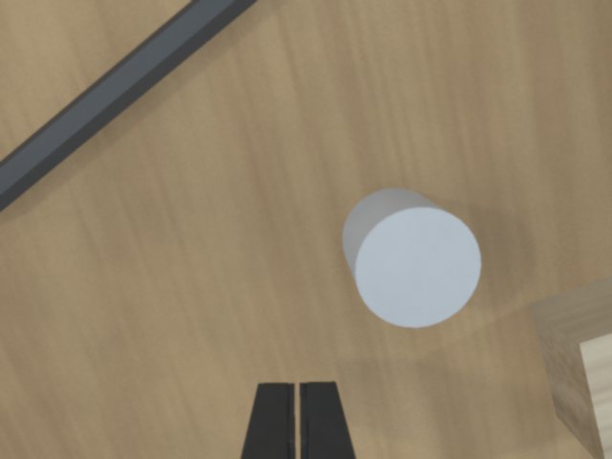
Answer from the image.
the depth at the surface at x=41, y=290, in inches? Answer: about 4.7 inches
From where this photo was taken, how far away is the pencil at pixel x=115, y=93, in inches? Answer: about 4.0 inches
Checking: how far is the surface at x=550, y=220 from my camera right now, in inches? Answer: about 4.7 inches
Give me the depth of the cap at pixel x=410, y=257. (Unit: inches) Answer: about 3.8 inches
From the camera's point of view, is the surface at x=69, y=168 more than 6 inches away? (yes/no) Answer: no
